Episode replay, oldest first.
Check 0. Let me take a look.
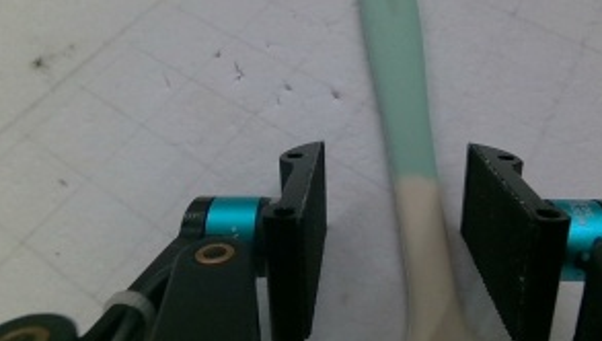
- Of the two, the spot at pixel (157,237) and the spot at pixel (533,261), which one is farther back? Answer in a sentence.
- Of the pair the spot at pixel (157,237) and the spot at pixel (533,261), the one farther out is the spot at pixel (157,237).
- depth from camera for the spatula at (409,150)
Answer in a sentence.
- From the lens, the spatula at (409,150) is about 11.6 cm away.
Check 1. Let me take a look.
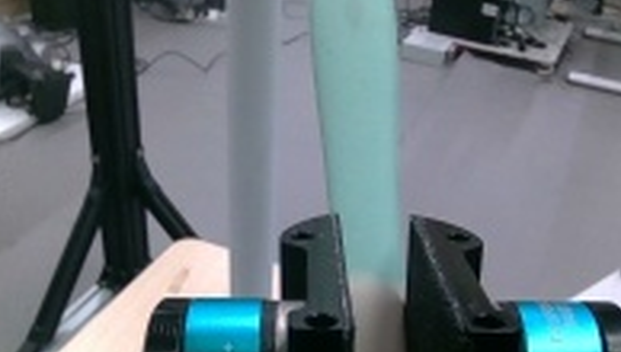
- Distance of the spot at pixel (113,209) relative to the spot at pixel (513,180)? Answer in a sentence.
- The distance of the spot at pixel (513,180) from the spot at pixel (113,209) is about 126.4 cm.
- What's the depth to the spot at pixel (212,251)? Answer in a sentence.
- The estimated depth of the spot at pixel (212,251) from the camera is 77.2 cm.
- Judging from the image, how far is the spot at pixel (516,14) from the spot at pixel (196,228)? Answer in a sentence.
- The 3D distance between the spot at pixel (516,14) and the spot at pixel (196,228) comes to 197.3 cm.
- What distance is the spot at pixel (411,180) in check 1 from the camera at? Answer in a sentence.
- The distance between the lens and the spot at pixel (411,180) in check 1 is 214.3 cm.
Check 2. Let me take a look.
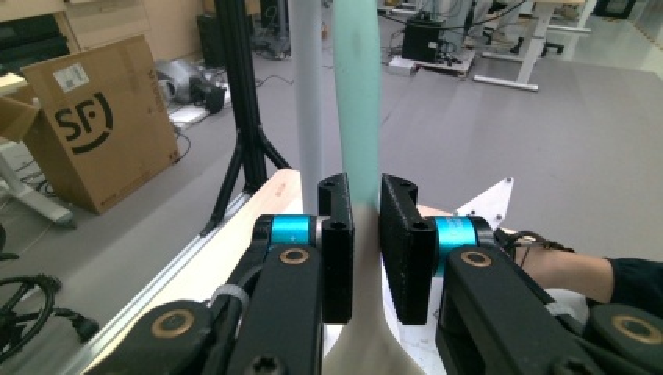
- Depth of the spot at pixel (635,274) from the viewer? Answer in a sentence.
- The spot at pixel (635,274) has a depth from the camera of 39.3 cm.
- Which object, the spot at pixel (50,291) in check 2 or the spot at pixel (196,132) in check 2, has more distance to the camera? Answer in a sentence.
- Comparing the spot at pixel (196,132) in check 2 and the spot at pixel (50,291) in check 2, the more distant object is the spot at pixel (196,132) in check 2.
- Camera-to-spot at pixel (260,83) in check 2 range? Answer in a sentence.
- The camera sees the spot at pixel (260,83) in check 2 at a depth of 270.7 cm.
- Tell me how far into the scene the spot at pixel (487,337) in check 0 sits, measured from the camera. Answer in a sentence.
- In camera coordinates, the spot at pixel (487,337) in check 0 has a depth of 8.5 cm.
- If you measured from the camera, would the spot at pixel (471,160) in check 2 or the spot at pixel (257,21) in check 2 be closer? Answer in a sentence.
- Between the spot at pixel (257,21) in check 2 and the spot at pixel (471,160) in check 2, the nearer to the camera turns out to be the spot at pixel (471,160) in check 2.
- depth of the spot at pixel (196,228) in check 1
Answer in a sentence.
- In camera coordinates, the spot at pixel (196,228) in check 1 has a depth of 185.5 cm.
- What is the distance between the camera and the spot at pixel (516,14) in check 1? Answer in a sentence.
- The range from the camera to the spot at pixel (516,14) in check 1 is 315.4 cm.
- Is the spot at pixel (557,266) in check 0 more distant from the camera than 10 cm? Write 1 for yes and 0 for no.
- 0
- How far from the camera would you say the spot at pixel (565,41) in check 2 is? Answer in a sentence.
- The range from the camera to the spot at pixel (565,41) in check 2 is 379.6 cm.
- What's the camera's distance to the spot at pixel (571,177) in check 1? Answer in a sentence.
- From where the picture was taken, the spot at pixel (571,177) in check 1 is about 224.6 cm away.
